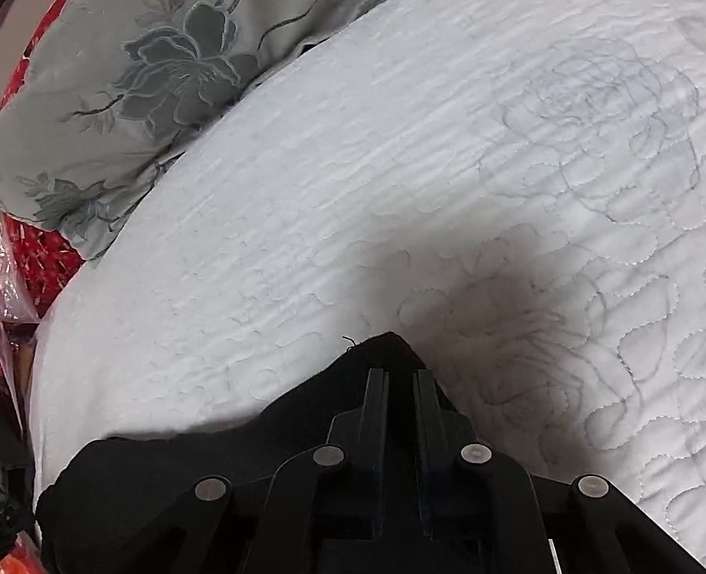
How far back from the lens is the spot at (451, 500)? 2.7 inches
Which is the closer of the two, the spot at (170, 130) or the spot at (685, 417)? the spot at (685, 417)
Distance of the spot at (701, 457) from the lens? 3.0 inches
